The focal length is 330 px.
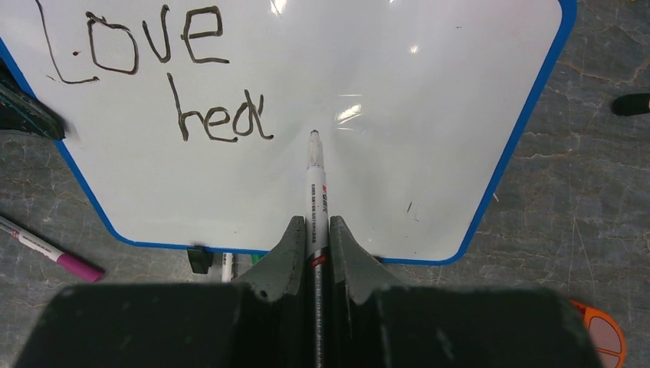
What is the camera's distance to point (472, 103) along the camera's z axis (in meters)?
0.184

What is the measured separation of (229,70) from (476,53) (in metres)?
0.130

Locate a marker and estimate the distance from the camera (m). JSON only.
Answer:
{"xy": [316, 180], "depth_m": 0.150}

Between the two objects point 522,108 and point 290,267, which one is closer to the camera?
point 290,267

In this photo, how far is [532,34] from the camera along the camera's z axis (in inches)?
6.27

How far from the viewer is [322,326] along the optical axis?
92 mm

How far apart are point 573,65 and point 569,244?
0.174 metres

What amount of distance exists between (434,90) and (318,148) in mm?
73

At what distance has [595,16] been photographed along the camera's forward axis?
32.4 centimetres

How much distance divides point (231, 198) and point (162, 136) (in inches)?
2.47

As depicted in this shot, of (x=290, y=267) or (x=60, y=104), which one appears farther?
(x=60, y=104)

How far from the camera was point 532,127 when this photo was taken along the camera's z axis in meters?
0.318

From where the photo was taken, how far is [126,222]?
0.268 m

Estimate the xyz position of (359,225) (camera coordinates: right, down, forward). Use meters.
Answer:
(0.028, 0.031, 0.256)

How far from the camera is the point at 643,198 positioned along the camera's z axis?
313mm

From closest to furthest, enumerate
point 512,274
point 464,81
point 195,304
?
point 195,304
point 464,81
point 512,274

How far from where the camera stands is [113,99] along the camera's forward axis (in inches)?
7.71

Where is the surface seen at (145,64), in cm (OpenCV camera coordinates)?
(-9.8, -6.7, 18.1)
